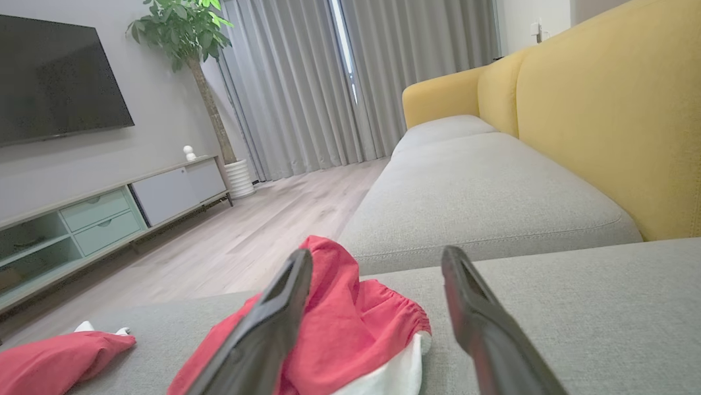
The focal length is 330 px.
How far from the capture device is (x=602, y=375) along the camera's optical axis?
0.196m

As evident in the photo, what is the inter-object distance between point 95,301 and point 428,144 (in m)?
1.811

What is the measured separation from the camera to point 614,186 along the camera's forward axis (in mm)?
589

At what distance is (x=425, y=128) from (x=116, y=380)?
210.7cm

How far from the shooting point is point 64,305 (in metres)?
1.724

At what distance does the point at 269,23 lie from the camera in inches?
142.52

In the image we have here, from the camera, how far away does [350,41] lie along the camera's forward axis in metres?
3.475

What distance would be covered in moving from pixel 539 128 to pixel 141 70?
3100 millimetres

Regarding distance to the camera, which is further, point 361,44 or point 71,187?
point 361,44

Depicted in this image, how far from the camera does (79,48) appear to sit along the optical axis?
2.350 metres

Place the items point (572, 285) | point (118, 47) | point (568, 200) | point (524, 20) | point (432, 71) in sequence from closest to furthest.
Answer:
point (572, 285) < point (568, 200) < point (524, 20) < point (118, 47) < point (432, 71)

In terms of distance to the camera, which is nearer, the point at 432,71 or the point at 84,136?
the point at 84,136

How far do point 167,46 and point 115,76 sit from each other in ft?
1.950

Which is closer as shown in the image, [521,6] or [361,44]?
[521,6]

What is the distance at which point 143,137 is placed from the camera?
277.5 cm

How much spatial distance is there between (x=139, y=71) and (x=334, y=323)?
3.346 m

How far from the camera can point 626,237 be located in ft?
1.589

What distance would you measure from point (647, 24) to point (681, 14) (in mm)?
78

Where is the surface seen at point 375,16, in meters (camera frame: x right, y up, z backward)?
(0.248, 1.763, -3.350)

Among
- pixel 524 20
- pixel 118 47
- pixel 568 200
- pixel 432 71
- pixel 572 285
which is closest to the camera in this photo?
pixel 572 285

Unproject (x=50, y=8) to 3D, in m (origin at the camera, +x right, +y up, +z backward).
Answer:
(-1.979, 1.244, -2.291)

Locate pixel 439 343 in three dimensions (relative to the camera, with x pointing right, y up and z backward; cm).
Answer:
(7.6, -12.4, -26.2)

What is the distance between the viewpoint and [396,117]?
11.634ft
